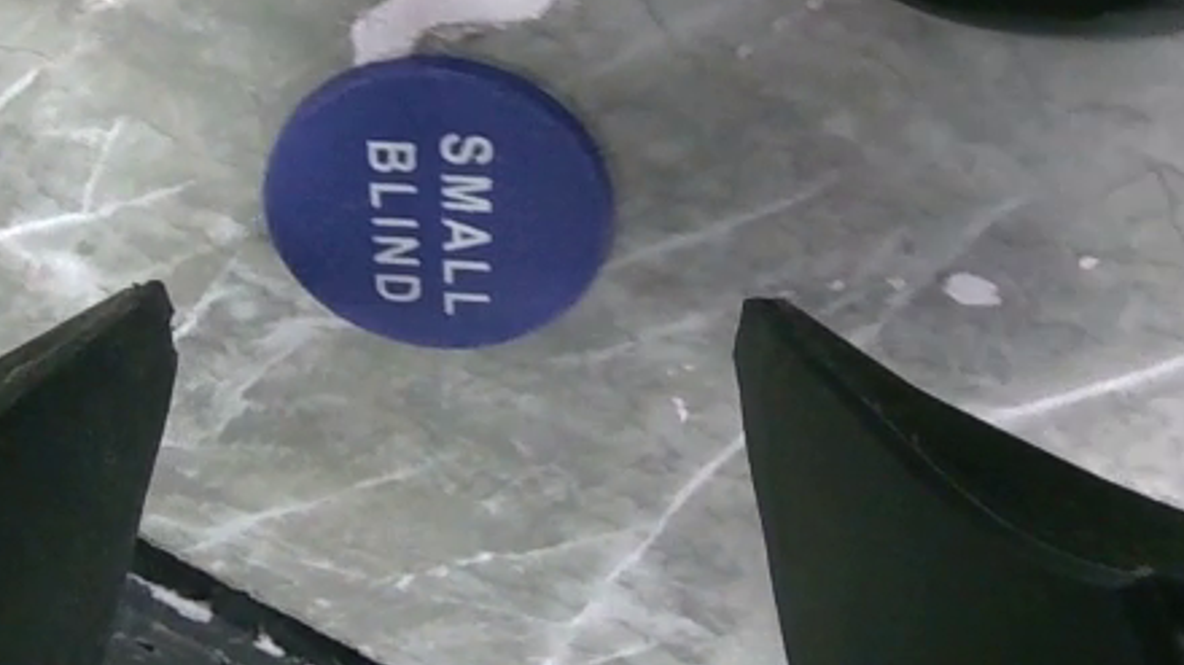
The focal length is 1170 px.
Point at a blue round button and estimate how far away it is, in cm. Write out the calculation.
Pixel: (437, 173)
Edges: (265, 201), (612, 201)
Span in the image = 612 - 265 = 347 px
True span ≈ 4.8 cm
Depth = focal length · true span / span in the image = 1170 · 4.8 / 347 = 16.2 cm
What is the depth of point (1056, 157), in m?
0.150
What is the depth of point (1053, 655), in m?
0.063
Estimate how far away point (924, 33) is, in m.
0.142
